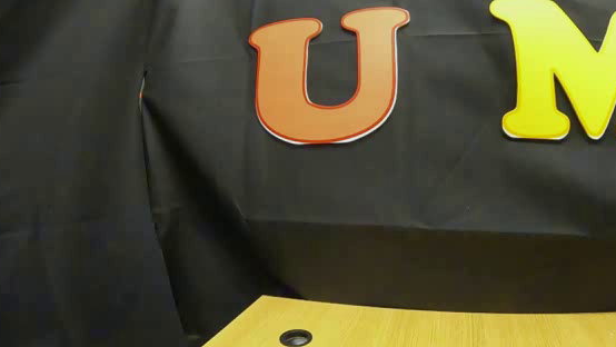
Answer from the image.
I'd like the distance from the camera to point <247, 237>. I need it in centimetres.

62.7 centimetres.

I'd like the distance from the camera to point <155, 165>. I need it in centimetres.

64.3 centimetres.

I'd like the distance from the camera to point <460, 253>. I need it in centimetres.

47.9 centimetres.

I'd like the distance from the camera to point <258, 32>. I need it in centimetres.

65.6 centimetres.

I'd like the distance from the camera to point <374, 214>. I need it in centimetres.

55.6 centimetres.

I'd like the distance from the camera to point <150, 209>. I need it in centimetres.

63.3 centimetres.

